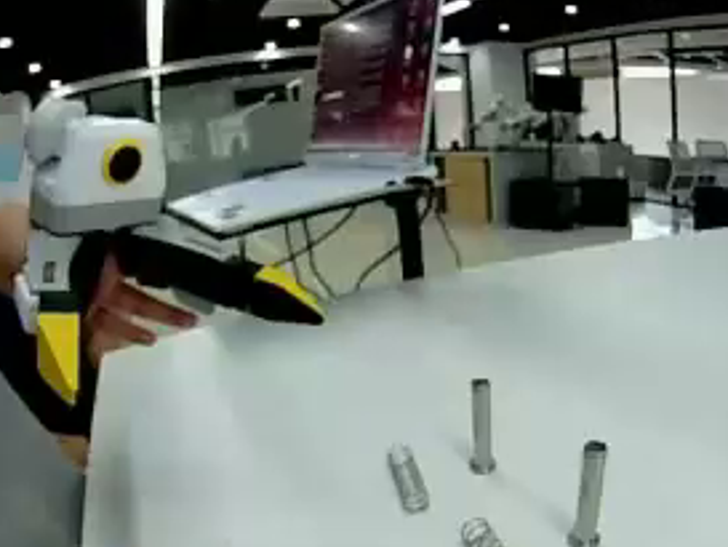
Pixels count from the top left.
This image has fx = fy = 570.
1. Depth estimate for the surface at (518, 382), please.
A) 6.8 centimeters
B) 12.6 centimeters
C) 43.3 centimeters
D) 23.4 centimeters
C) 43.3 centimeters
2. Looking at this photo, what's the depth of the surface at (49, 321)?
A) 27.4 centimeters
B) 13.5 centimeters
A) 27.4 centimeters
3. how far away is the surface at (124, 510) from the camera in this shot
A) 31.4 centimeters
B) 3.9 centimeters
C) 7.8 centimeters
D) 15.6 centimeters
A) 31.4 centimeters
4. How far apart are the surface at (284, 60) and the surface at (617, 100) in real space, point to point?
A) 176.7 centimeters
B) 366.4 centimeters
B) 366.4 centimeters
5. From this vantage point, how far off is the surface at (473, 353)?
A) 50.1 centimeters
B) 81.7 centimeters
A) 50.1 centimeters
